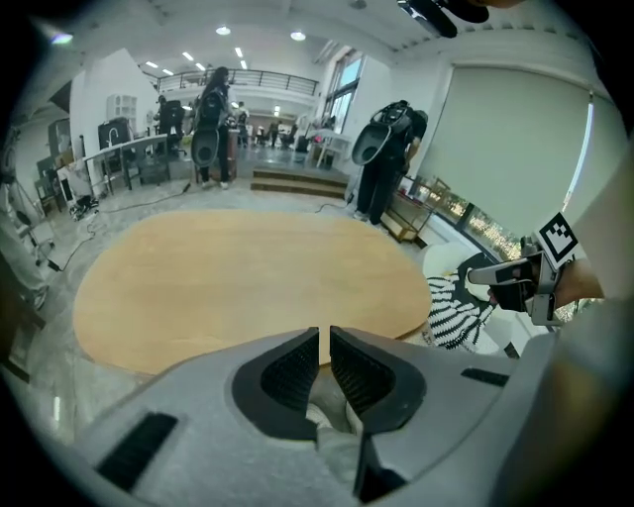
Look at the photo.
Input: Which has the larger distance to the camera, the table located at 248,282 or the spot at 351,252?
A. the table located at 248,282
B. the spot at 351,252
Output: B.
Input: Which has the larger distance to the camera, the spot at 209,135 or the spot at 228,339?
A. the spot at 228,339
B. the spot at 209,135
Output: B.
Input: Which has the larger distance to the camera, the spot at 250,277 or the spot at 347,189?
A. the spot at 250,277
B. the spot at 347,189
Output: B.
